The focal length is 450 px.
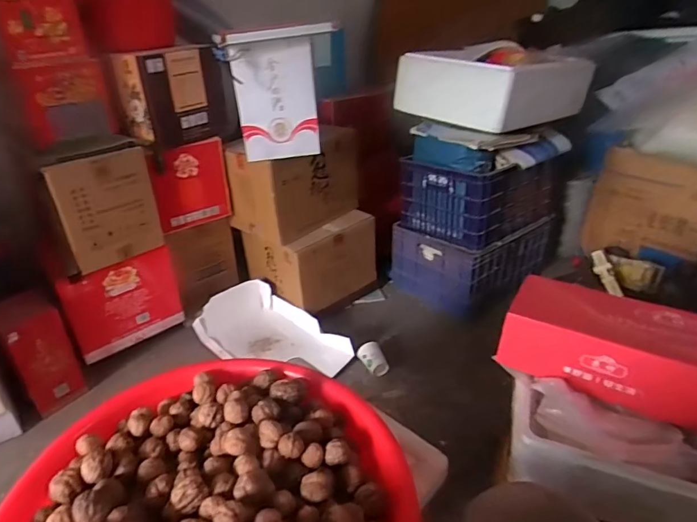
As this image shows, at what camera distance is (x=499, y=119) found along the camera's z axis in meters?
1.15

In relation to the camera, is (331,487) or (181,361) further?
(181,361)

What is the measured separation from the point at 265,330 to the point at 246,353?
0.10 metres

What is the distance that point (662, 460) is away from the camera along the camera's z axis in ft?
2.01

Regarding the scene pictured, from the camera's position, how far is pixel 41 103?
110.6 centimetres

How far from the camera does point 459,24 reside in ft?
6.33

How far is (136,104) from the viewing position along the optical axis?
3.958 feet

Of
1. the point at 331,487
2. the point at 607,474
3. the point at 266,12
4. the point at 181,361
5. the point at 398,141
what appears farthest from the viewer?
the point at 266,12

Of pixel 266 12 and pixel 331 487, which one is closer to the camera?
pixel 331 487

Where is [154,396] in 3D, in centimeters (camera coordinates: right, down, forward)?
(-29.5, 20.7, 66.5)

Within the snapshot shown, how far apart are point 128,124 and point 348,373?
3.180 ft

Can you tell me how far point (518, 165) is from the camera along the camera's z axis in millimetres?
1291

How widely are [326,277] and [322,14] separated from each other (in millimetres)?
1230

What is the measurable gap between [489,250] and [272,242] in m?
0.66

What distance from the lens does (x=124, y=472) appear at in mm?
534

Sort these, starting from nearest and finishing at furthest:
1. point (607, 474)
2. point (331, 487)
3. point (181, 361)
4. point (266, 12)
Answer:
point (331, 487) → point (607, 474) → point (181, 361) → point (266, 12)

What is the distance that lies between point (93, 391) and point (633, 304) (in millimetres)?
1307

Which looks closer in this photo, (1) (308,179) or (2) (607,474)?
(2) (607,474)

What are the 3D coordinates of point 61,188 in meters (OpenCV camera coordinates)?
(-0.716, -0.182, 1.074)

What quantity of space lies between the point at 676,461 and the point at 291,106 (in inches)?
42.21

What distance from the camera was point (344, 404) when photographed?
2.074 ft

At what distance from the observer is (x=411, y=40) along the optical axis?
6.621ft

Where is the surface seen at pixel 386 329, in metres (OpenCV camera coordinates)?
(0.124, 0.226, 1.511)
